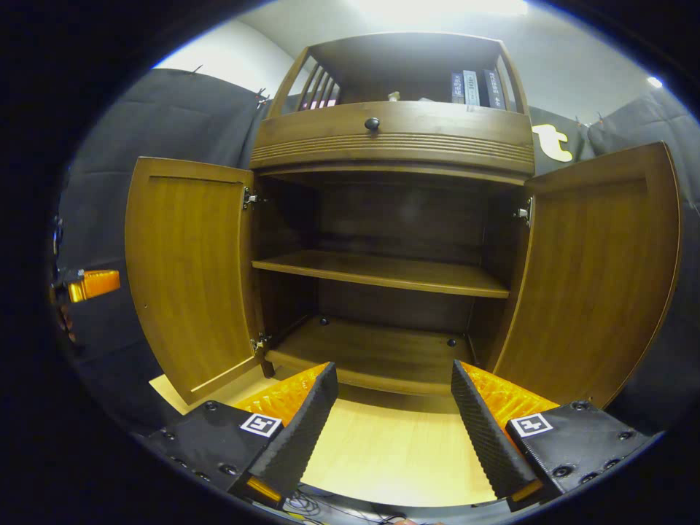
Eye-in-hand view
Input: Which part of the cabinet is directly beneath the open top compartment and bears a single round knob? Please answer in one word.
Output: Drawer
Input: How much is the distance from the pale wooden floor at (395,445) to the point at (382,152)? Tell me briefly.
Output: roughly 66.0 cm
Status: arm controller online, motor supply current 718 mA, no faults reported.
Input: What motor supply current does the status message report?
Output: The reported motor supply current is 718 mA.
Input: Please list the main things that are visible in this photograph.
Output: Cabinet, books, gripper fingers, dark curtains
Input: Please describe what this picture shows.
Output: A brown wooden cabinet stands with both of its doors open, viewed from between two black and orange gripper fingers.
